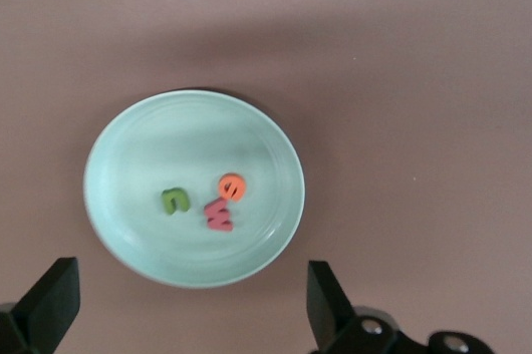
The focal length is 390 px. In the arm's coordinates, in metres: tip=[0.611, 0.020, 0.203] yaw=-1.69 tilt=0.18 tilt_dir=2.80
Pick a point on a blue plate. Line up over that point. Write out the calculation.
Blue plate: at (183, 139)
Where the gripper would land: (216, 131)
Offset right in the picture ≈ -0.030 m
Offset up in the picture ≈ -0.009 m
Picture right, in the arm's axes = (cos(yaw), sin(yaw)) = (cos(-1.69), sin(-1.69)) = (-0.119, -0.993)
Picture up, in the arm's axes = (-sin(yaw), cos(yaw)) = (0.993, -0.119)
Move = offset right * picture right + offset up * picture up = -0.030 * (-0.119, -0.993) + (-0.009) * (0.993, -0.119) = (-0.005, 0.031) m
Target = tip + move = (0.611, 0.020) + (-0.005, 0.031) = (0.606, 0.051) m
Distance to move = sqrt((-0.005)^2 + 0.031^2) = 0.031 m
Already lined up (within 0.02 m)? 0.031 >= 0.02, so no
